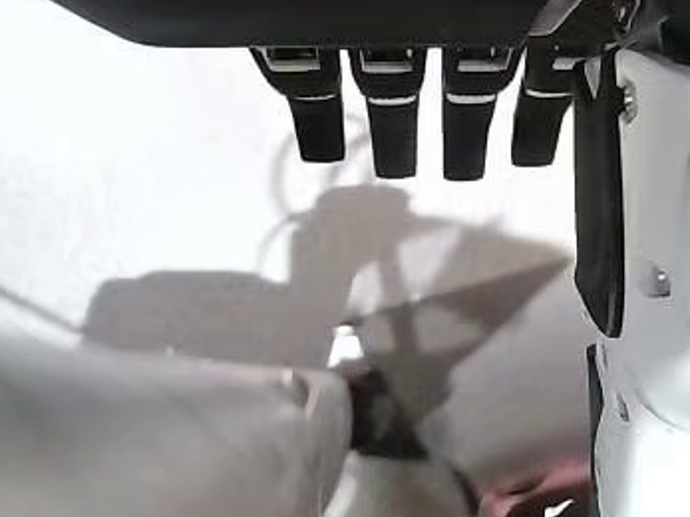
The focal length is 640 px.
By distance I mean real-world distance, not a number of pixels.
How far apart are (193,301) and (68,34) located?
0.247 meters

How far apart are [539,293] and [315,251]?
0.683 ft

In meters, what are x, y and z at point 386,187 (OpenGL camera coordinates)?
(0.038, 0.063, -0.580)

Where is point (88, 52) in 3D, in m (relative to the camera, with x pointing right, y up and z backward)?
(-0.212, 0.173, -0.569)

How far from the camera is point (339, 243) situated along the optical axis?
22.47 inches

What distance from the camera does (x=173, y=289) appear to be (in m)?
0.555

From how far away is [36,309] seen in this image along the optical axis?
1.790 feet

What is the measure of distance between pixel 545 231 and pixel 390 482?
0.261 metres

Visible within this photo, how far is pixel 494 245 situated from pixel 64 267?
35.7 centimetres

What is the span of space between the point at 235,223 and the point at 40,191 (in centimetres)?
15.1

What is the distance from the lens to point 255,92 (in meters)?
0.579

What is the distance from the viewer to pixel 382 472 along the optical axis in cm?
55.3

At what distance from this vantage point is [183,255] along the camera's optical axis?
559 millimetres

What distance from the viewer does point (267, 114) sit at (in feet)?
1.894

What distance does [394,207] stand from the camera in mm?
578

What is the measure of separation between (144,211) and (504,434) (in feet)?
1.179

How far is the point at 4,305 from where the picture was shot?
21.42 inches

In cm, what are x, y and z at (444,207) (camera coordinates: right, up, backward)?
(9.1, 4.6, -58.2)
